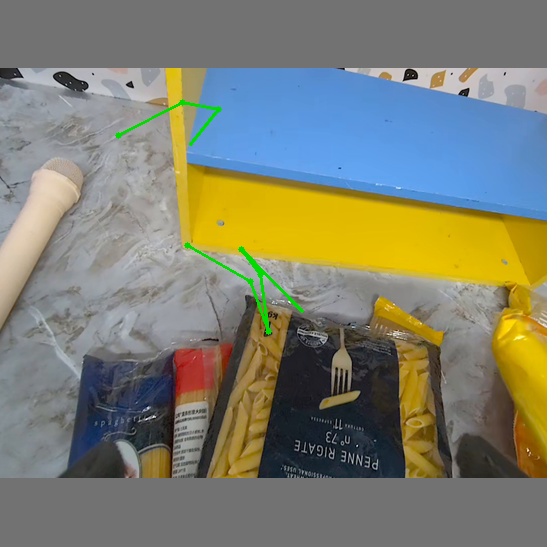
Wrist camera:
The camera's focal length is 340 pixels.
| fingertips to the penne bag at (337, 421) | 19.5 cm |
